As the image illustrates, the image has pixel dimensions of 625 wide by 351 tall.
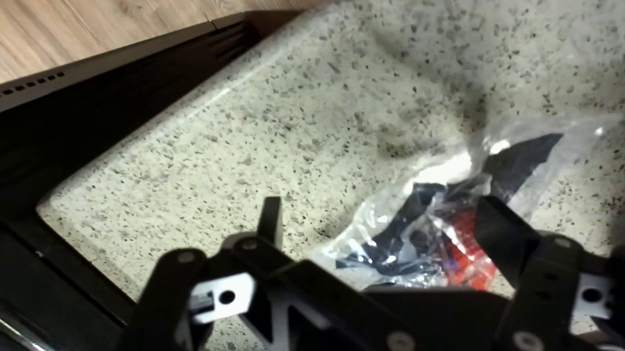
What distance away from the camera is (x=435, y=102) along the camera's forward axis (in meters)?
0.22

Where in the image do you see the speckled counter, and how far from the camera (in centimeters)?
[219, 161], 25.1 centimeters

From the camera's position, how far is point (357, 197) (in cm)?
25.7

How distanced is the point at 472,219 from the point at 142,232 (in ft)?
0.81

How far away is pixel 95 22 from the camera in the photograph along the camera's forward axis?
1.10 m

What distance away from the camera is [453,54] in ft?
0.68

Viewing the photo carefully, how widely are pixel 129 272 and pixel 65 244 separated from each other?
0.06 m

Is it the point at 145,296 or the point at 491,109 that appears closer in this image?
the point at 145,296

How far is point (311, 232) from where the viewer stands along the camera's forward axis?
27.5 cm

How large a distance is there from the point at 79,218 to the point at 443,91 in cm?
28.9

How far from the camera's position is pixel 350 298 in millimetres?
85

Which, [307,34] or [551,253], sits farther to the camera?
[307,34]

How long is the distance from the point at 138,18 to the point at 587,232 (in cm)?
121.5

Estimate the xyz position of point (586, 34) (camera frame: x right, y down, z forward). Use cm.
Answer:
(14.9, -7.9, 19.8)

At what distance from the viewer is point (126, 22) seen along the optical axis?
1.09 meters

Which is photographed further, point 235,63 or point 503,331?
point 235,63

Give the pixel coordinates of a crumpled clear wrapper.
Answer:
(415, 233)

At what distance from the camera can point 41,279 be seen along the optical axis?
276 millimetres

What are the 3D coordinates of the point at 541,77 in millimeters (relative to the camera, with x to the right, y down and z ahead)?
(132, -58, 210)
